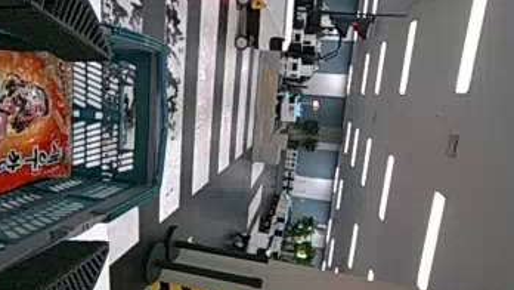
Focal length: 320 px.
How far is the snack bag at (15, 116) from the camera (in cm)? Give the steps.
True span ≈ 14.8 cm
Edge pixels: (15, 52), (17, 185)
Apparent span = √((17 − 15)² + (185 − 52)²) = 133 px
Distance from the camera = focal length × true span ÷ apparent span = 320 × 14.8 ÷ 133 = 35.6 cm
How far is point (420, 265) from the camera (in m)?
3.995
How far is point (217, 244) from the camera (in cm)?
465.3
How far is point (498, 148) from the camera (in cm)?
273.0
